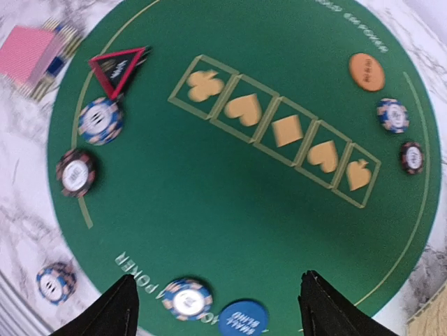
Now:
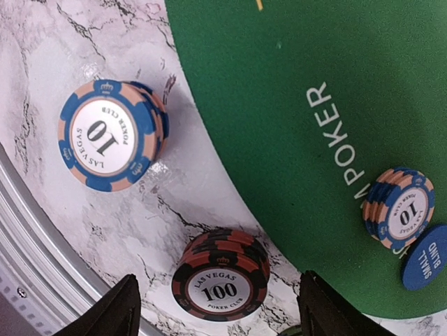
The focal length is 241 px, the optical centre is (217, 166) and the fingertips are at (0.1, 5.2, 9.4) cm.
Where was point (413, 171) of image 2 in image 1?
[183, 280]
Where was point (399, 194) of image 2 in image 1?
[174, 294]
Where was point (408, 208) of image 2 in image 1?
[187, 299]
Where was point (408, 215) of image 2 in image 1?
[189, 302]
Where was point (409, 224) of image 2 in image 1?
[194, 306]
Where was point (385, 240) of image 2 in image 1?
[180, 317]
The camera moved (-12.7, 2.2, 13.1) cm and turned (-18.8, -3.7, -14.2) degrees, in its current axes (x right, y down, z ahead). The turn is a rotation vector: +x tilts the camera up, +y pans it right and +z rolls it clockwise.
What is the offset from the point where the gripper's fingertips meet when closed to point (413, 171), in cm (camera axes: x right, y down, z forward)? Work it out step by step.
Match in image 1: (183, 280)
Lens distortion: too large to triangulate
Depth ≈ 8.9 cm
Right of the camera ≈ 9.4 cm
Down from the camera ≈ 0.2 cm
From the fingertips = (right, down, depth) - fingertips = (9.4, 0.2, 8.9) - (0.1, 5.2, 9.4) = (9.3, -5.0, -0.5) cm
Between the fingers? no
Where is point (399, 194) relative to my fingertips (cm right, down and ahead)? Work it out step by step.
Match in image 1: (174, 294)
Lens distortion: too large to triangulate
Depth ≈ 8.8 cm
Right of the camera ≈ 8.3 cm
Down from the camera ≈ 1.3 cm
From the fingertips = (right, down, depth) - fingertips = (8.3, 1.3, 8.8) - (0.1, 5.2, 9.4) = (8.2, -3.9, -0.6) cm
Between the fingers? no
